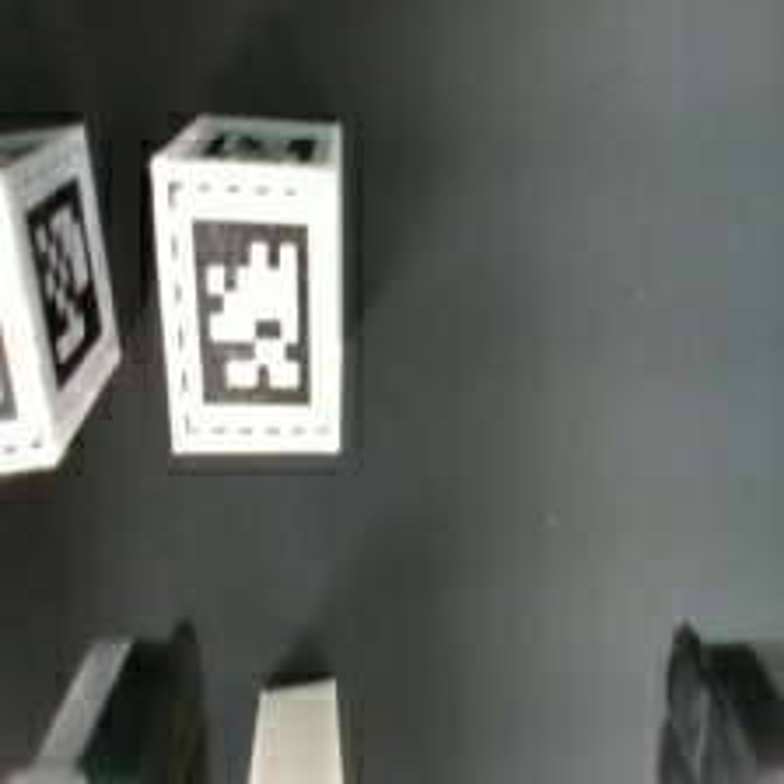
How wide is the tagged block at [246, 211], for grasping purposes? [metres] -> 0.032
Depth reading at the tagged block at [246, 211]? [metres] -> 0.099
